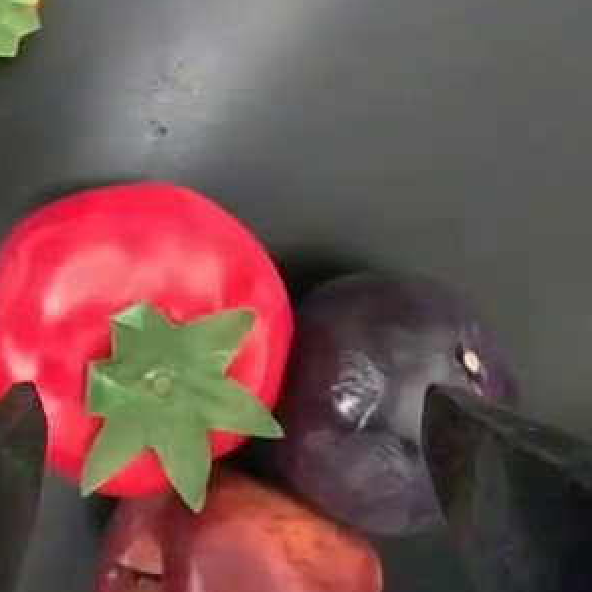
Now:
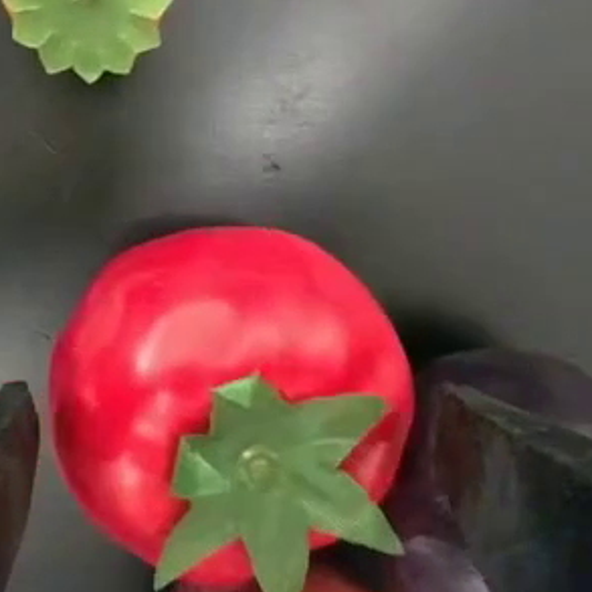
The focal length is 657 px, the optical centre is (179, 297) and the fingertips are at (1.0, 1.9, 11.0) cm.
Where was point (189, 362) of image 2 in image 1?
[90, 300]
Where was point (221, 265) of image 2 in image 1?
[111, 217]
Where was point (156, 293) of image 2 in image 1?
[56, 246]
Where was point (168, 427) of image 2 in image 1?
[77, 356]
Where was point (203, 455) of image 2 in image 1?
[109, 376]
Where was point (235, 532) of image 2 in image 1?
[146, 442]
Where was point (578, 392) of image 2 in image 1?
[431, 300]
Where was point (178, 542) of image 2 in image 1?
[98, 455]
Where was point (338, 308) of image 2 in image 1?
[215, 243]
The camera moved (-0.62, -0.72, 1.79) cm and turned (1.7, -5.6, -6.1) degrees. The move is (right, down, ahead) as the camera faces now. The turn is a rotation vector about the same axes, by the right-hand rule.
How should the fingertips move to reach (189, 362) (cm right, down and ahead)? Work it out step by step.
Same point in image 1: (90, 300)
Lens distortion: small
Corrected for the turn = (90, 300) rotated by (-1.7, 5.6, 6.1) degrees = (154, 313)
Parallax in y = 313 - 362 = -49 px
Pixels from centre = 313 - 297 = 16 px
Depth = (focal length · move down - pixels from centre · move ahead) / parallax = (657 · (-0.72) - 16 · 1.79) / (-49) = (-473.04 - 28.64) / (-49) = -501.68 / (-49) = 10.2 cm
Right of the camera = (x - centre x) · depth / focal length = (189 - 179) · 10.2 / 657 = 0.2 cm
Down from the camera = (y - centre y) · depth / focal length = (362 - 297) · 10.2 / 657 = 1.0 cm
From the fingertips = (right, down, depth) - fingertips = (0.2, 1.0, 10.2) - (1.0, 1.9, 11.0) = (-0.8, -0.9, -0.8) cm
If I closed now, would that point be between the fingertips? maybe
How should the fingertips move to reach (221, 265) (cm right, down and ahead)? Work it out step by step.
Same point in image 1: (111, 217)
Lens distortion: small
Corrected for the turn = (111, 217) rotated by (-1.7, 5.6, 6.1) degrees = (183, 234)
Parallax in x = 183 - 221 = -38 px
Pixels from centre = 183 - 179 = 4 px
Depth = (focal length · move right - pixels from centre · move ahead) / parallax = (657 · (-0.62) - 4 · 1.79) / (-38) = (-407.34 - 7.16) / (-38) = -414.5 / (-38) = 10.9 cm
Right of the camera = (x - centre x) · depth / focal length = (221 - 179) · 10.9 / 657 = 0.7 cm
Down from the camera = (y - centre y) · depth / focal length = (265 - 297) · 10.9 / 657 = -0.5 cm
From the fingertips = (right, down, depth) - fingertips = (0.7, -0.5, 10.9) - (1.0, 1.9, 11.0) = (-0.3, -2.4, -0.1) cm
If I closed now, would that point be between the fingertips? no
